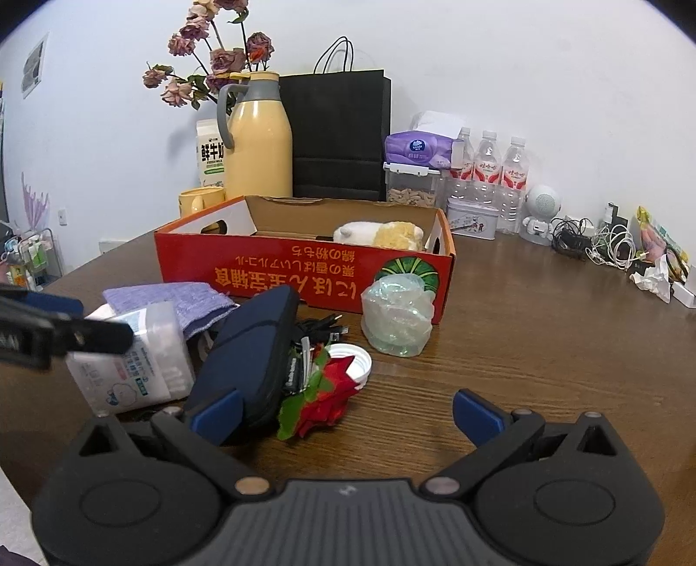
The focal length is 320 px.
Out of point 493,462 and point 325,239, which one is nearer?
point 493,462

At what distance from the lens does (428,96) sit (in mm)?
592

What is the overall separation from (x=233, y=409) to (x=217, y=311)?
153 mm

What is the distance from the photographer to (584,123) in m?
0.501

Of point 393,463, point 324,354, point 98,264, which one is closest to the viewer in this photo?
point 393,463

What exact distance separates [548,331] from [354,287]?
21.5 centimetres

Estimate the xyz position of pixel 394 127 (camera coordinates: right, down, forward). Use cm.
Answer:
(10.4, -42.9, 65.1)

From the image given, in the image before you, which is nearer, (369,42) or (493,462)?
(493,462)

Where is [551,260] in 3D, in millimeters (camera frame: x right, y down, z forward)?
(382, -101, 518)

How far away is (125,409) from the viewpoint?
172mm

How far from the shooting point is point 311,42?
1.905 feet

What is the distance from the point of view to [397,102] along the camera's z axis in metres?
0.618

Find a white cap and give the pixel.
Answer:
(352, 359)

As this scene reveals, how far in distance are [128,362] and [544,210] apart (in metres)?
0.746

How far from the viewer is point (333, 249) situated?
0.929 feet

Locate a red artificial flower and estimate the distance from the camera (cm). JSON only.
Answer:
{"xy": [321, 405], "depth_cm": 17.1}

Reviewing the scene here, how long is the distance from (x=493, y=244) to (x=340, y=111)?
0.408 metres

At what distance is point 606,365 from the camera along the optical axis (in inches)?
9.76

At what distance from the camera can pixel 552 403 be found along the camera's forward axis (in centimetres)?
21.0
